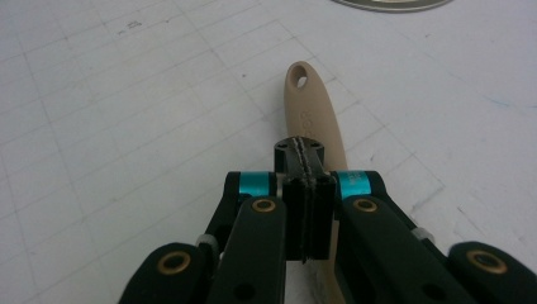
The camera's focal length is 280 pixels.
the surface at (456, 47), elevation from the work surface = 0.000 m
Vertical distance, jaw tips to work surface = 0.017 m
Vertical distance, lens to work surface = 0.121 m
